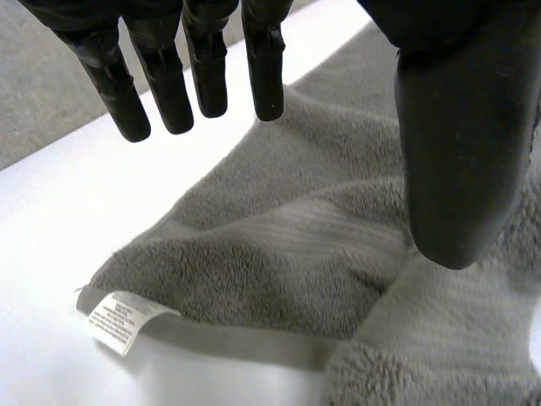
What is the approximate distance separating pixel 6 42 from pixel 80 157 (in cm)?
17.6

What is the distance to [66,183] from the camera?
0.438m

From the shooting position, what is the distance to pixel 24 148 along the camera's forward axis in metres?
0.517

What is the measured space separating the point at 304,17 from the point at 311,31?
0.082 m

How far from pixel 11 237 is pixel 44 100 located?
23.4 cm

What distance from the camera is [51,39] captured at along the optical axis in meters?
0.483

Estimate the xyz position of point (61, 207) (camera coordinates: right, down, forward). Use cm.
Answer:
(-24.7, 0.5, 40.3)

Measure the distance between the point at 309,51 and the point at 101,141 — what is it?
352 mm

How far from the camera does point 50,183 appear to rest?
0.447 metres

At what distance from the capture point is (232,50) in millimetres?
632

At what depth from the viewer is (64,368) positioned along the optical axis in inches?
9.68

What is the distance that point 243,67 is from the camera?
1.874ft

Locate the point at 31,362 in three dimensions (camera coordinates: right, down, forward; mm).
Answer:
(-179, 120, 254)

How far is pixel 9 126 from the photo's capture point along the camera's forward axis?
495mm
